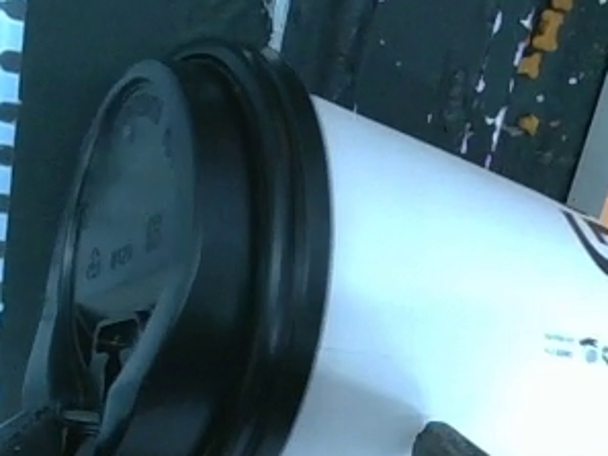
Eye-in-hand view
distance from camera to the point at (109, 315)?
148 millimetres
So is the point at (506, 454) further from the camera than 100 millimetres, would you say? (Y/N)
Y
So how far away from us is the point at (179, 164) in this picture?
137 millimetres
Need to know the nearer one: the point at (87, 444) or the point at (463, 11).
the point at (87, 444)
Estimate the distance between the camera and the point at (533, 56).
222 millimetres
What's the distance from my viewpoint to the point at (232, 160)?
135 millimetres
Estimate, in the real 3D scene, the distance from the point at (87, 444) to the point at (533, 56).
145 millimetres
